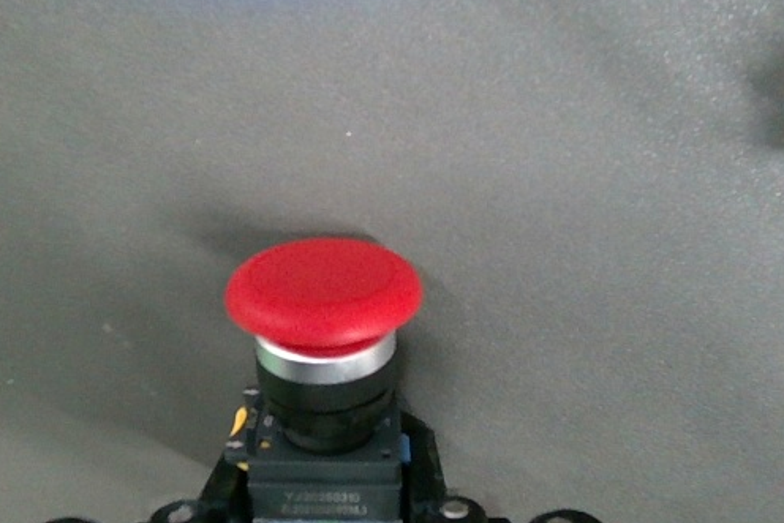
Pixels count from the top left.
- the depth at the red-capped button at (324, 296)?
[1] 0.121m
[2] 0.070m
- [1]
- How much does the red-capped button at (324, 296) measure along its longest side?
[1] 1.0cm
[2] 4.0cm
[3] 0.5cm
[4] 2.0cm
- [2]
